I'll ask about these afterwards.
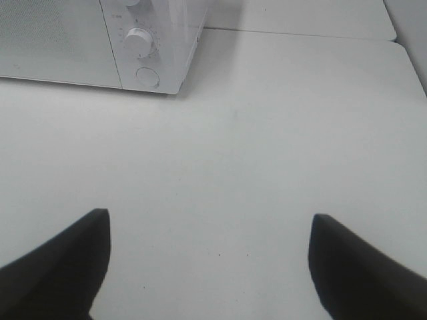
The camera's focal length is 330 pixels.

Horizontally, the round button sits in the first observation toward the left.
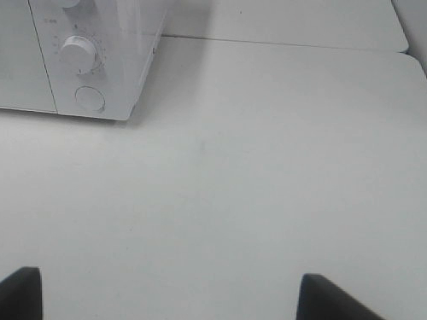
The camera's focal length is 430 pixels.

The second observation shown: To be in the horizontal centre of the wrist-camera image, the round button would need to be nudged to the right.
